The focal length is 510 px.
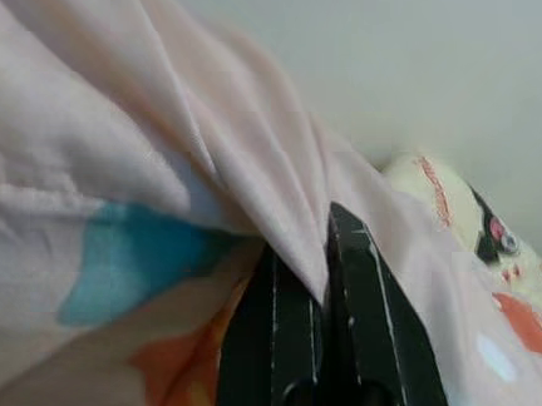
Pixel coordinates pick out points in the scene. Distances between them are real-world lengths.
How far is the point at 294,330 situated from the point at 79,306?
0.04m

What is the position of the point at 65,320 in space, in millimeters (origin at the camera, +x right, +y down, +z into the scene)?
(-36, 21, 92)

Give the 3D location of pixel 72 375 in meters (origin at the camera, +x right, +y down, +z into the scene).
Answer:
(-0.036, 0.031, 0.094)

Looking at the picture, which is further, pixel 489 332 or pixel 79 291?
pixel 489 332

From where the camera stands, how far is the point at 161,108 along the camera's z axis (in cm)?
9.1

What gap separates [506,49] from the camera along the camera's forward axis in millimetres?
805

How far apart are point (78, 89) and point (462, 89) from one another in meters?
0.85

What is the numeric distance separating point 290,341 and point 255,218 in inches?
0.83

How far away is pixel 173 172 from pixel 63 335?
35 mm

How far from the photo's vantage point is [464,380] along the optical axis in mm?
105

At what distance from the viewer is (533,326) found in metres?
0.16

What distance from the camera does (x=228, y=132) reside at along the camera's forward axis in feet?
0.30

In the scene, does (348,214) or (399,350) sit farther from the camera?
(348,214)

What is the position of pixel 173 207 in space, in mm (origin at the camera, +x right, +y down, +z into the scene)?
(-17, 1, 90)

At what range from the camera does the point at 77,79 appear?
93 millimetres

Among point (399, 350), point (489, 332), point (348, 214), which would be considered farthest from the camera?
point (489, 332)

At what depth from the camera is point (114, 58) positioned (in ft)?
0.30

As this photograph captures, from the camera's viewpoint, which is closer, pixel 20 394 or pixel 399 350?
pixel 399 350

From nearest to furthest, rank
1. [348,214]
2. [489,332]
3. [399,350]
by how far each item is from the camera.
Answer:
[399,350]
[348,214]
[489,332]

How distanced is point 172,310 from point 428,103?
82.9 cm

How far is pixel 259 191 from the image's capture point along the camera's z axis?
8.6 cm

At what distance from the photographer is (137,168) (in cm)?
8.8
